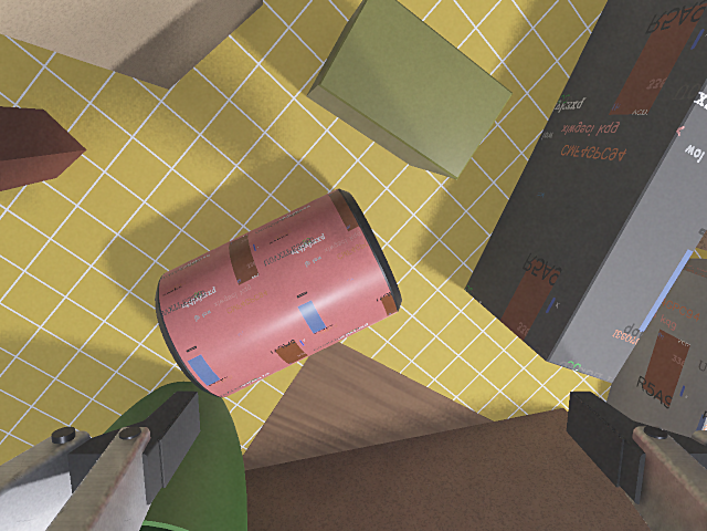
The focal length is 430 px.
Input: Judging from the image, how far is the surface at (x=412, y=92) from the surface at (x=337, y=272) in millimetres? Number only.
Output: 84
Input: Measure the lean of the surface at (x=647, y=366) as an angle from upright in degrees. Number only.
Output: 0
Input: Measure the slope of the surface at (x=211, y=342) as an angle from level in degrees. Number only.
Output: 10
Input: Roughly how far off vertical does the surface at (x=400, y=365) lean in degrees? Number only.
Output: 89
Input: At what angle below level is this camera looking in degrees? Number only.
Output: 70
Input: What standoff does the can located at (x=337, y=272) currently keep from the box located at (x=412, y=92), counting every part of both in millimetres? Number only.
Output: 31
